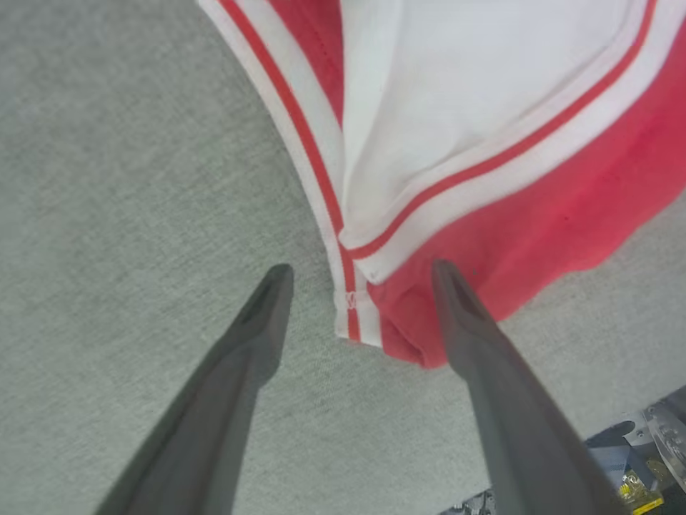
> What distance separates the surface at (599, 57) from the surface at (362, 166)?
76 millimetres or so.
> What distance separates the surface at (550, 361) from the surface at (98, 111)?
182 millimetres or so.
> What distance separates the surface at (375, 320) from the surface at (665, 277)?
116 millimetres or so.
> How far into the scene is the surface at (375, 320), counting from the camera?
It's 122 millimetres away.
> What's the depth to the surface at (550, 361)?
The depth is 137 millimetres.
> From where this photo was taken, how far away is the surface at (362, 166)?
Roughly 103 millimetres from the viewpoint.
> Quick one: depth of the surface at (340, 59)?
It's about 94 millimetres away.
